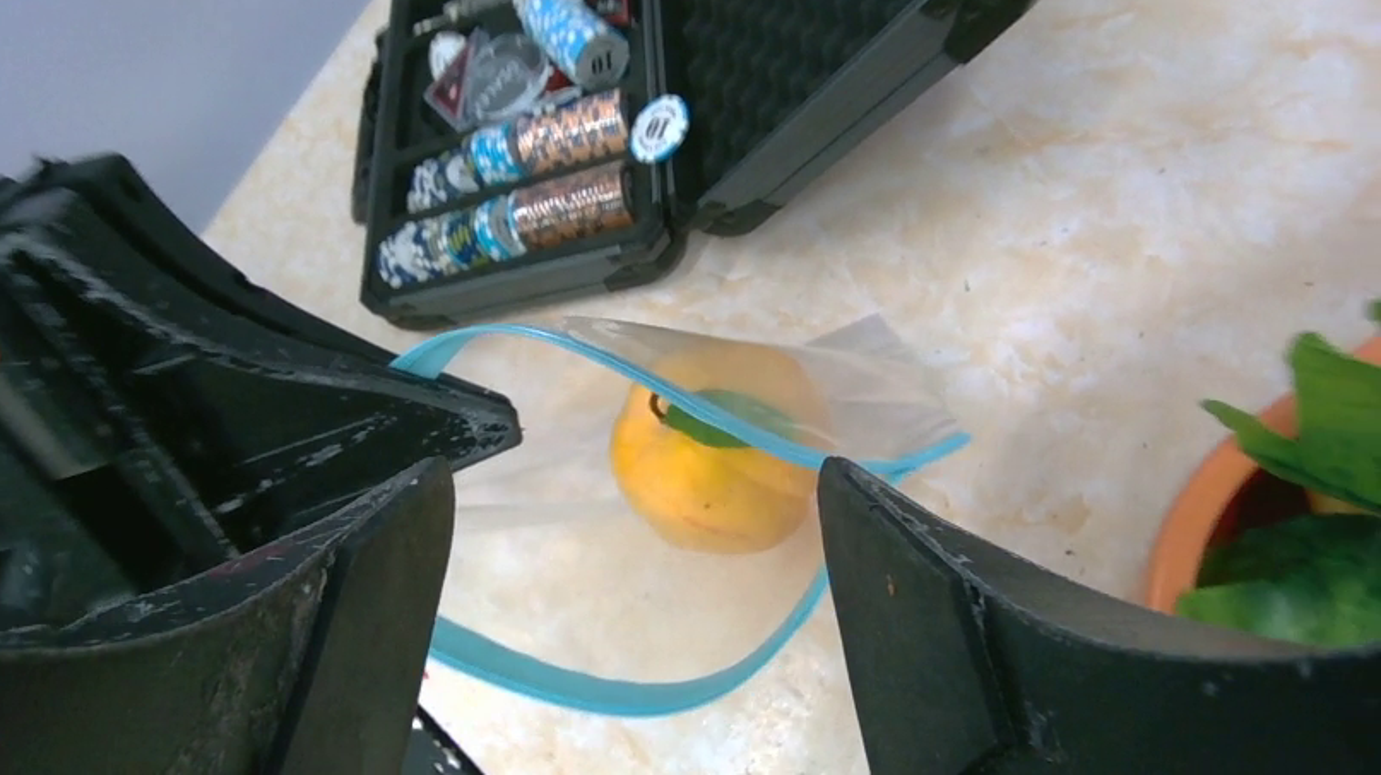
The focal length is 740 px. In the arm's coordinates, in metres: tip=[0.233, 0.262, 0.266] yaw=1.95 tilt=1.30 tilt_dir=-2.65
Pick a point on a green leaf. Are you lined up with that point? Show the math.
Green leaf: at (1298, 594)
Spot straight below the gripper: (822, 600)
Gap right in the picture ≈ 0.135 m
Gap up in the picture ≈ -0.020 m
Picture right, in the arm's axes = (cos(yaw), sin(yaw)) = (cos(1.95), sin(1.95)) = (-0.370, 0.929)
Picture up, in the arm's axes = (-sin(yaw), cos(yaw)) = (-0.929, -0.370)
Move = gap right × picture right + gap up × picture up = 0.135 × (-0.370, 0.929) + (-0.020) × (-0.929, -0.370) = (-0.031, 0.133) m
New position = tip + move = (0.233, 0.262) + (-0.031, 0.133) = (0.202, 0.395) m
Distance to move = √((-0.031)² + 0.133²) = 0.137 m
Lined up (within 0.02 m)? 0.137 ≥ 0.02, so no
